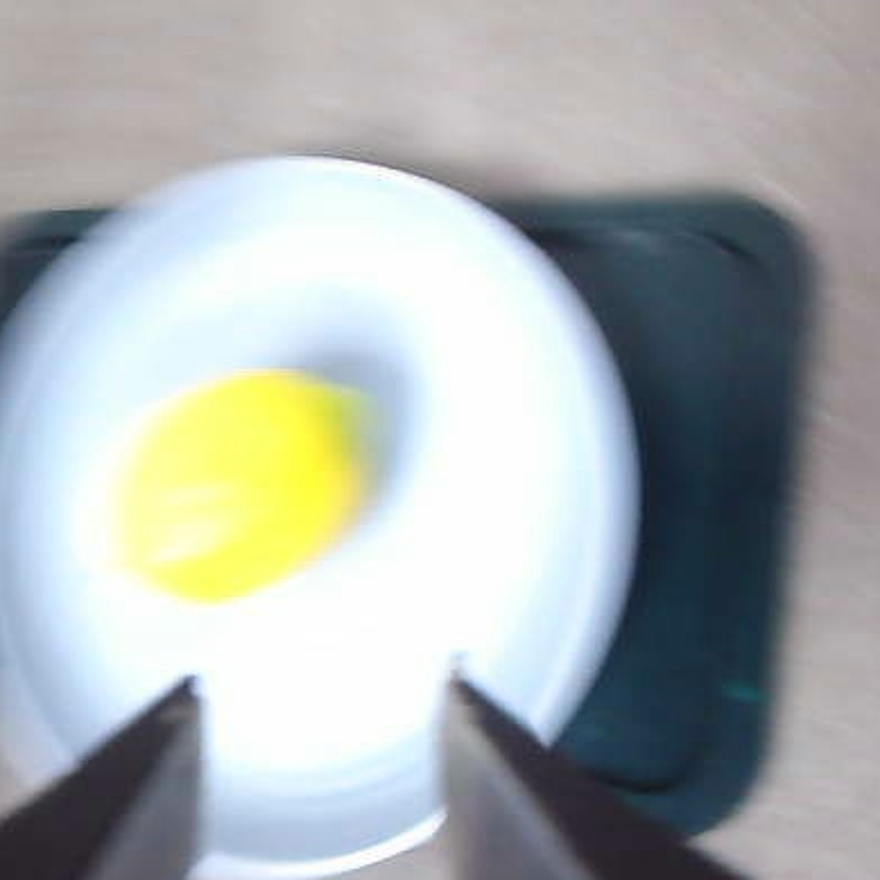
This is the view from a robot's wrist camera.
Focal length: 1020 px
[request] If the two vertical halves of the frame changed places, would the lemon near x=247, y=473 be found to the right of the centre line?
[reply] yes
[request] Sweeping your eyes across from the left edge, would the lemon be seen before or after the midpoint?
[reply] before
